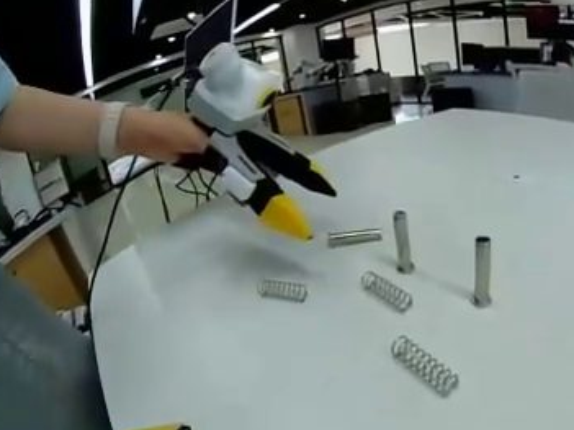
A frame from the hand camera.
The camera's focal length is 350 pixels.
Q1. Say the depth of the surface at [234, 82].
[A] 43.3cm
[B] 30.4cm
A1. B

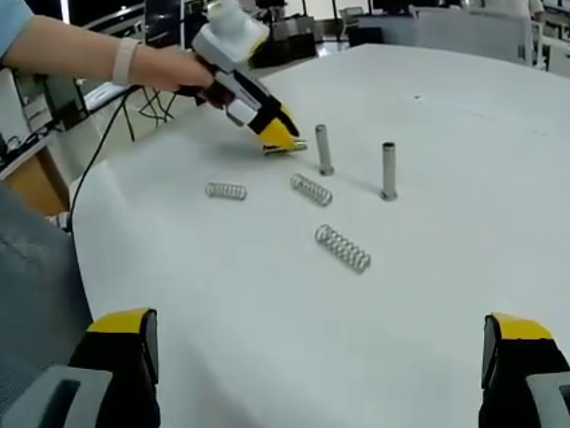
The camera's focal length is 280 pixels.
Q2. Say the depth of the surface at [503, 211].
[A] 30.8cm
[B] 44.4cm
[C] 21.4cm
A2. C

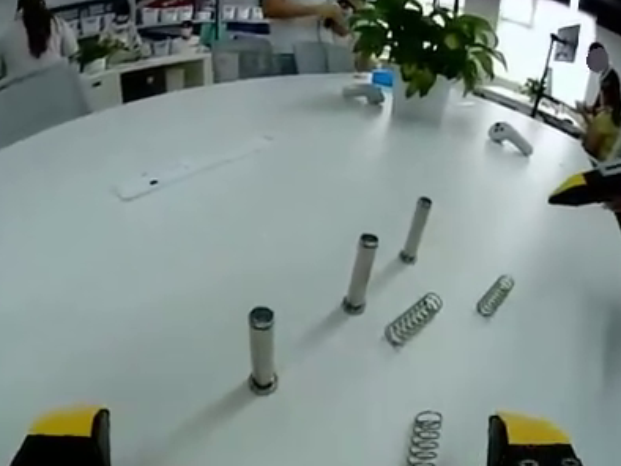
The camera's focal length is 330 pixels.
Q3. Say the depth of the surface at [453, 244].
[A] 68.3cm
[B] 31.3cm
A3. B

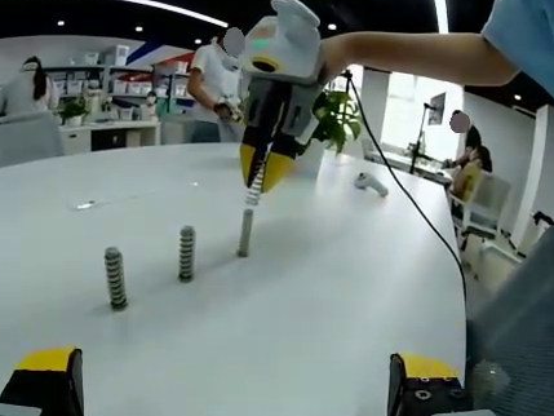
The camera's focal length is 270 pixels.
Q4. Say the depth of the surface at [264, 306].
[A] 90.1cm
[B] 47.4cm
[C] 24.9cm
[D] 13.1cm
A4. C

